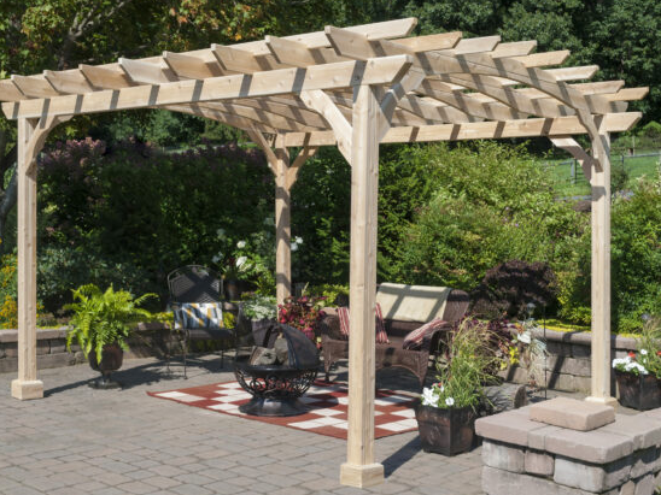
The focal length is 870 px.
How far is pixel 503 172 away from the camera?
1259 cm

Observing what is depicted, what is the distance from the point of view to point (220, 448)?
623 centimetres

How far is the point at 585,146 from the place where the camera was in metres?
28.1

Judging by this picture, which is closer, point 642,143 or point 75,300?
point 75,300

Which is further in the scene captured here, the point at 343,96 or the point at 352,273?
the point at 343,96

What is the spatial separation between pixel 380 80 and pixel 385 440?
2747 mm

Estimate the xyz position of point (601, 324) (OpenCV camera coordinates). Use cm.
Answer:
(237, 68, 754)

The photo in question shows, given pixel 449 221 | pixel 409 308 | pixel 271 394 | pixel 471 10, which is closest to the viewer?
pixel 271 394

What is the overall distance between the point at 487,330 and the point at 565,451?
3454 millimetres

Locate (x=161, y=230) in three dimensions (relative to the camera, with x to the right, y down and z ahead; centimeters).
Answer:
(-233, -23, 1196)

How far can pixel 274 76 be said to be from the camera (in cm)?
595

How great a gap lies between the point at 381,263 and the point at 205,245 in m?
2.68

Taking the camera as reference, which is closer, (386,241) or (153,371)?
(153,371)

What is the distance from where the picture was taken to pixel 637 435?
15.1ft

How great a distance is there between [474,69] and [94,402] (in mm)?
4464

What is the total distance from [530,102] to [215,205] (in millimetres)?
6044

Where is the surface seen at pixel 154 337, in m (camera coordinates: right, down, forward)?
(-2.08, 1.07, 10.31)

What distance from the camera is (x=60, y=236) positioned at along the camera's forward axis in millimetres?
12746

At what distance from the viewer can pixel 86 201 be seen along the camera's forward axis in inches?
511

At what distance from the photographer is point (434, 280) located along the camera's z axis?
419 inches

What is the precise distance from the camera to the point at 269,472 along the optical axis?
5599 mm

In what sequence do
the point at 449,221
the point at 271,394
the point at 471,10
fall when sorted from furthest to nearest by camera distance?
the point at 471,10 > the point at 449,221 > the point at 271,394

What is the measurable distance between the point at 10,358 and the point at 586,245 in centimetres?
665
